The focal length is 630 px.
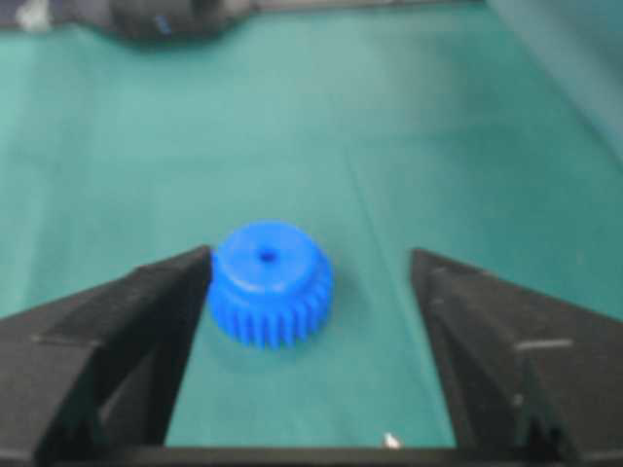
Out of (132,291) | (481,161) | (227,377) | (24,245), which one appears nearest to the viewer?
(132,291)

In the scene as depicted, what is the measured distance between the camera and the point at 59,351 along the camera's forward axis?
92 millimetres

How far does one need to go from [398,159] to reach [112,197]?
23.2 centimetres

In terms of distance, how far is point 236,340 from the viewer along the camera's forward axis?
1.290ft

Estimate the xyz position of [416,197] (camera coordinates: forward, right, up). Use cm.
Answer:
(49.3, 8.5, 3.6)

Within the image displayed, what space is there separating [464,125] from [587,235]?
15.3 centimetres

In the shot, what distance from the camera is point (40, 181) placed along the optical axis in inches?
19.64

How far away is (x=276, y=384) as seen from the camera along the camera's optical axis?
370mm

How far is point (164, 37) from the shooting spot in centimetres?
63.5

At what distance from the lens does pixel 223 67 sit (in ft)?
2.040

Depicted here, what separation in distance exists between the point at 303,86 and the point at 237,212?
18.4 centimetres

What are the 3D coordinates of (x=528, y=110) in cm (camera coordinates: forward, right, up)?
(57.8, 20.1, 12.1)

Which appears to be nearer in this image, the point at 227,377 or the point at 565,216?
the point at 227,377

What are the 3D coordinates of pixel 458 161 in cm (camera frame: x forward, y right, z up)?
(52.6, 12.5, 6.8)

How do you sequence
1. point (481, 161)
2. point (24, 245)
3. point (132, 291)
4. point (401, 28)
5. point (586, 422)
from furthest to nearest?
point (401, 28), point (481, 161), point (24, 245), point (132, 291), point (586, 422)

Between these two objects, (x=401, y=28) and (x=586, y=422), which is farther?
(x=401, y=28)

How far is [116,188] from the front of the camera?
49.7cm

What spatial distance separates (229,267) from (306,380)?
3.21 inches

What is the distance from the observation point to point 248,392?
366 mm

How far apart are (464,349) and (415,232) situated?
1.128ft

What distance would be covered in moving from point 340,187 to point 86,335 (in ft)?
1.353

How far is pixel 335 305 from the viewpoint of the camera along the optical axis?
415mm

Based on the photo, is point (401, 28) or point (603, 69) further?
point (401, 28)
